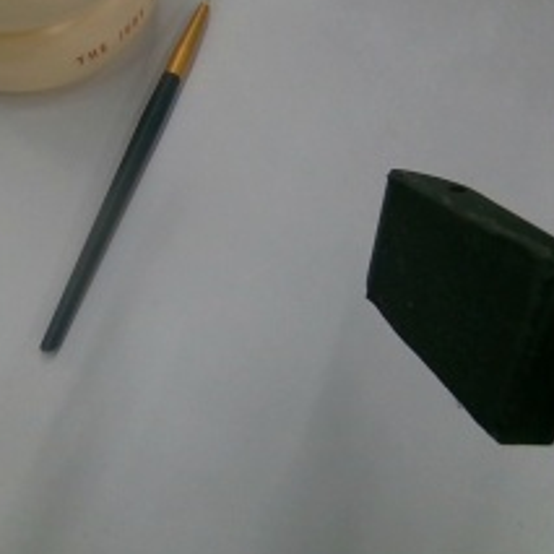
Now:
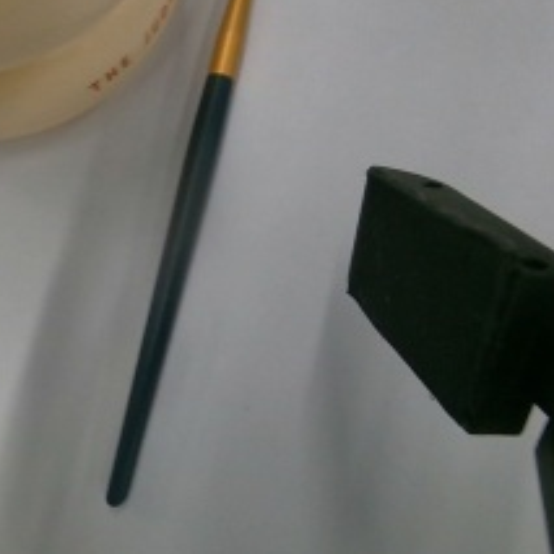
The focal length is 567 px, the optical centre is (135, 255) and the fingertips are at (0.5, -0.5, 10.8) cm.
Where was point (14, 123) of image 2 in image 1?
[21, 77]
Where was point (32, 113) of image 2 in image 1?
[35, 71]
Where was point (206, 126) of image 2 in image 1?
[150, 117]
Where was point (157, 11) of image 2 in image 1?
[130, 19]
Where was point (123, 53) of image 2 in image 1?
[102, 40]
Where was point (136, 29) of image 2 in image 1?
[113, 26]
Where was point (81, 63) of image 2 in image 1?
[73, 41]
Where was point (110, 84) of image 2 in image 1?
[92, 62]
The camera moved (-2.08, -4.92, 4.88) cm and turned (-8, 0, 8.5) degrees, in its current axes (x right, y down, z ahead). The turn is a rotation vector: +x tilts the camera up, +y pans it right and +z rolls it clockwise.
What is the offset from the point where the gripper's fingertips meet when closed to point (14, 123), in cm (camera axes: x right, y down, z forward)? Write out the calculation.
Same point in image 1: (21, 77)
Lens distortion: small
Without the rotation = (21, 77) rotated by (8, 0, -8.5) degrees = (-18, 6)
Disparity in y = 6 − 123 = -117 px
Pixels from centre = 6 − 255 = -249 px
Depth = (focal length × move down − pixels from centre × move ahead) ÷ disparity = (567 × (-4.92) − (-249) × 4.88) ÷ (-117) = (-2789.64 − (-1215.12)) ÷ (-117) = -1574.52 ÷ (-117) = 13.5 cm
Right of the camera = (x − centre x) × depth ÷ focal length = (14 − 135) × 13.5 ÷ 567 = -2.9 cm
Down from the camera = (y − centre y) × depth ÷ focal length = (123 − 255) × 13.5 ÷ 567 = -3.1 cm
Offset = (right, down, depth) − fingertips = (-2.9, -3.1, 13.5) − (0.5, -0.5, 10.8) = (-3.4, -2.6, 2.7) cm
Between the fingers? no
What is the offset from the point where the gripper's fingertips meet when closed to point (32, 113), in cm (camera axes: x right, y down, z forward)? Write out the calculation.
Same point in image 1: (35, 71)
Lens distortion: small
Without the rotation = (35, 71) rotated by (8, 0, -8.5) degrees = (-4, -3)
Disparity in y = -3 − 113 = -116 px
Pixels from centre = -3 − 255 = -258 px
Depth = (focal length × move down − pixels from centre × move ahead) ÷ disparity = (567 × (-4.92) − (-258) × 4.88) ÷ (-116) = (-2789.64 − (-1259.04)) ÷ (-116) = -1530.6 ÷ (-116) = 13.2 cm
Right of the camera = (x − centre x) × depth ÷ focal length = (32 − 135) × 13.2 ÷ 567 = -2.4 cm
Down from the camera = (y − centre y) × depth ÷ focal length = (113 − 255) × 13.2 ÷ 567 = -3.3 cm
Offset = (right, down, depth) − fingertips = (-2.4, -3.3, 13.2) − (0.5, -0.5, 10.8) = (-2.9, -2.8, 2.4) cm
Between the fingers? no
